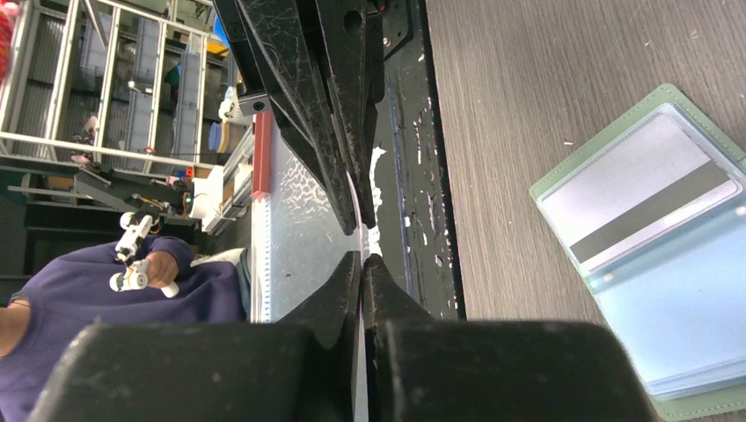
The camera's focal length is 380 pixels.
Quick check: width of the grey-white credit card?
A) 2.8 cm
B) 1.3 cm
C) 5.9 cm
D) 0.6 cm
Answer: C
